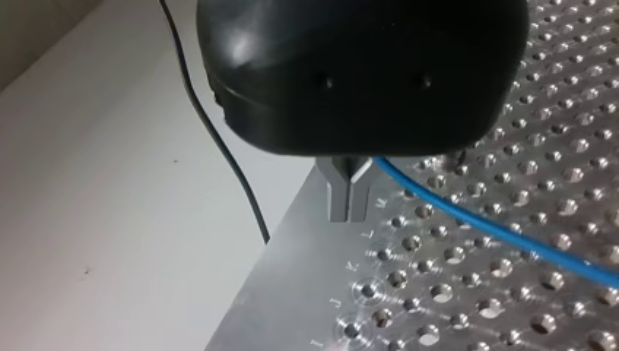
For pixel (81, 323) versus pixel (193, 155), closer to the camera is pixel (81, 323).
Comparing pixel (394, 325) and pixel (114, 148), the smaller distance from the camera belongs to pixel (394, 325).
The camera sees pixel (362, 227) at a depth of 22.7 cm.
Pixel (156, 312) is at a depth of 101.8 cm.
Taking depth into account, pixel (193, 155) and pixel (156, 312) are 48.5 cm apart.
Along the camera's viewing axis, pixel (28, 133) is 164.7 cm out.
